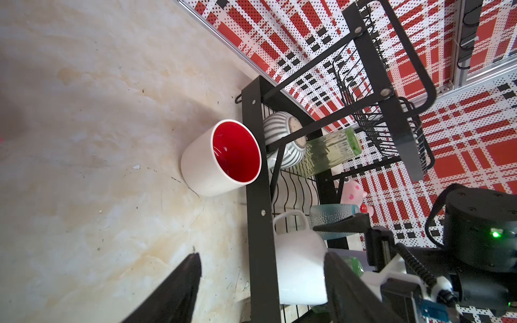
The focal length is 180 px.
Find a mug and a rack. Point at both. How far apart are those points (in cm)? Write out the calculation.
Mug: pixel (212, 176), depth ≈ 21.4 cm
Rack: pixel (392, 123), depth ≈ 18.9 cm
Offset across the image ≈ 20.1 cm
Depth offset = 21.4 − 18.9 = 2.5 cm
Total distance = √(offset across the image² + depth offset²) = √(20.1² + 2.5²) = 20.3 cm
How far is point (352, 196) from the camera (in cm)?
59.5
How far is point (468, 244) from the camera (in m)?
0.19
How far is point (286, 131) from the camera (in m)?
0.31
